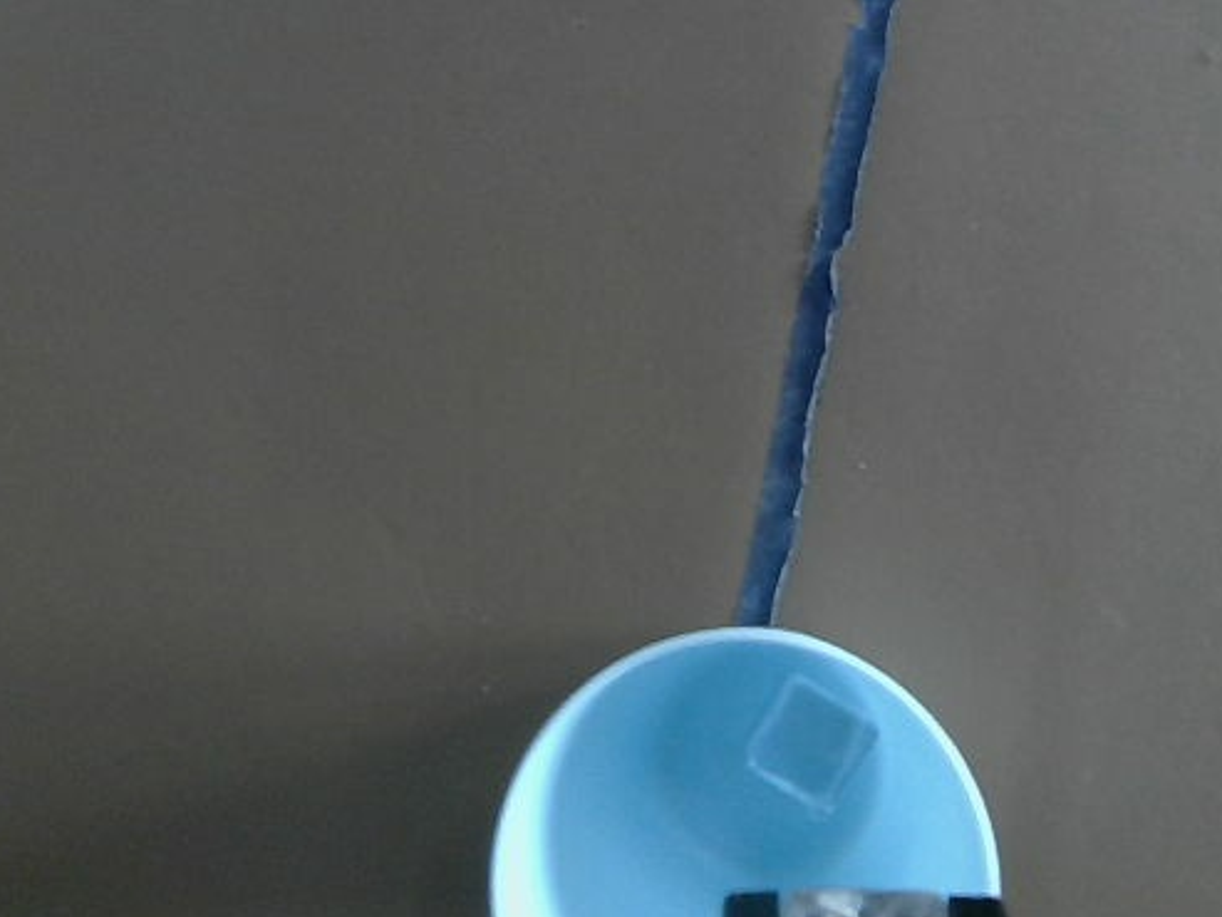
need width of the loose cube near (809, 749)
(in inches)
0.9 in
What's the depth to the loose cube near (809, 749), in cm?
24.9 cm
